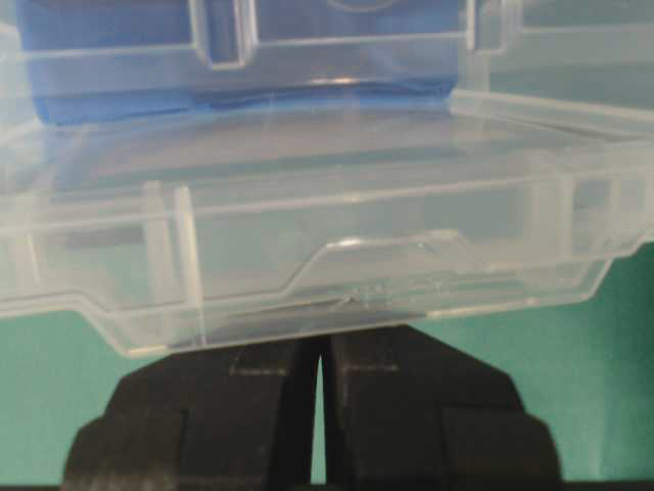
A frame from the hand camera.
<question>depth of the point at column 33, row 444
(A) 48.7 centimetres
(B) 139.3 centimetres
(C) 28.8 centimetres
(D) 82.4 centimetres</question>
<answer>C</answer>
